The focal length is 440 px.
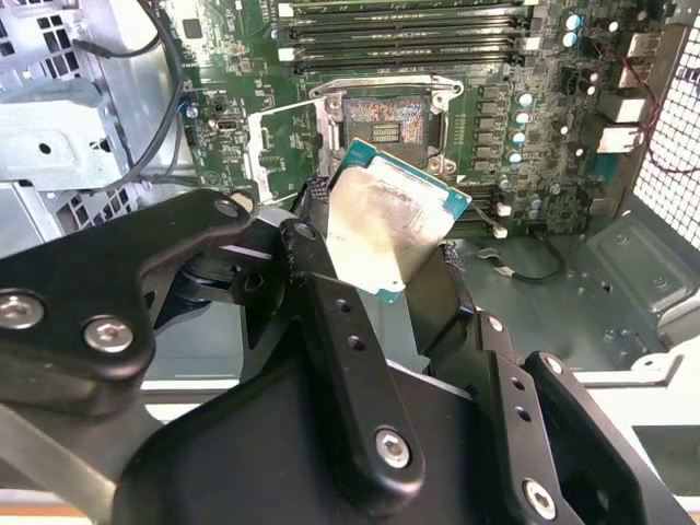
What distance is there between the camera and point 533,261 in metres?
0.327

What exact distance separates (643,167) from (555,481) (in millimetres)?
276

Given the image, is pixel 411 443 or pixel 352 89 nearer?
pixel 411 443

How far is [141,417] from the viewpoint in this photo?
62 millimetres

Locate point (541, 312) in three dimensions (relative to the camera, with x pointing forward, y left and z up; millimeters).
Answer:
(287, -129, -34)

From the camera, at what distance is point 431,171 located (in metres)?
0.317

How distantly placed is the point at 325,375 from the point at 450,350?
0.057 metres

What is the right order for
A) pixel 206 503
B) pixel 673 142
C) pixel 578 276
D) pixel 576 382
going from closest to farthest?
pixel 206 503
pixel 576 382
pixel 673 142
pixel 578 276

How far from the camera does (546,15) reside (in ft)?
0.845

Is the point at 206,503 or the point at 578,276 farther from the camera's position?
the point at 578,276

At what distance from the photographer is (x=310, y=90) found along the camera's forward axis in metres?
0.290

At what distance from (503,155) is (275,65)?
0.171 meters

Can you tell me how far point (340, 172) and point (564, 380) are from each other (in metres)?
0.085

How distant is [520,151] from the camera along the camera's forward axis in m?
0.311

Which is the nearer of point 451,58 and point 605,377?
point 605,377

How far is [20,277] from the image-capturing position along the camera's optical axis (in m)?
0.062

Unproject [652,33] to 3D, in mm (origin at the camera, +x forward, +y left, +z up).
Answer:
(251, -178, 133)

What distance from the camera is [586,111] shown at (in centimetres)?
29.3

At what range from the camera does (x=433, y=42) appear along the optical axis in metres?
0.270

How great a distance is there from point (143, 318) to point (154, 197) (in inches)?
12.86

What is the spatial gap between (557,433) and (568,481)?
0.011 meters

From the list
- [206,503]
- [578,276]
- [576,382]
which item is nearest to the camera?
[206,503]

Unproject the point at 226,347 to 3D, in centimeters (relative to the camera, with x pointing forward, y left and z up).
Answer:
(26.8, 7.5, -5.4)
